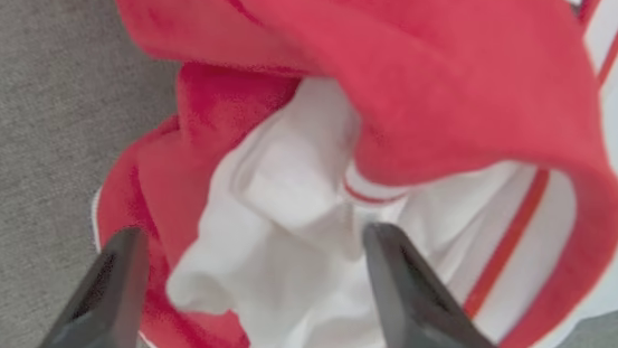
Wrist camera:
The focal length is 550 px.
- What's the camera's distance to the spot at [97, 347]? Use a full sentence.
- Measured from the camera, the spot at [97, 347] is 0.074 m away.
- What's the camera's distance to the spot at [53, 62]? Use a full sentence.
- Measured from the camera, the spot at [53, 62] is 0.148 m away.
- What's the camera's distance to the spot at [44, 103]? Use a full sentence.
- Measured from the camera, the spot at [44, 103] is 0.149 m away.
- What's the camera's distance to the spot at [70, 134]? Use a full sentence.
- Measured from the camera, the spot at [70, 134] is 0.151 m away.
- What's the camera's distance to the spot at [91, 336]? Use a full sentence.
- Measured from the camera, the spot at [91, 336] is 0.074 m away.
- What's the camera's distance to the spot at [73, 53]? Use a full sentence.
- Measured from the camera, the spot at [73, 53] is 0.150 m away.
